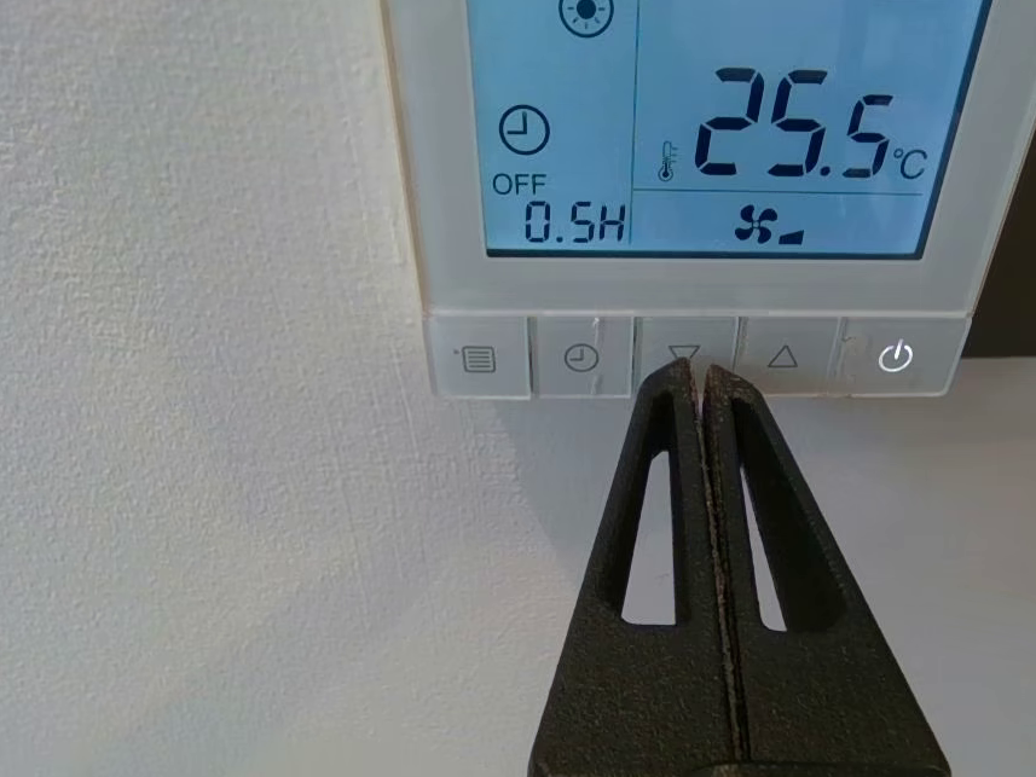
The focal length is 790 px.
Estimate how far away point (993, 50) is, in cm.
9.5
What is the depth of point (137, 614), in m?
0.168
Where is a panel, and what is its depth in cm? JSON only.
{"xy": [694, 285], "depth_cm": 11.2}
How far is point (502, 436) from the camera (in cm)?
14.7
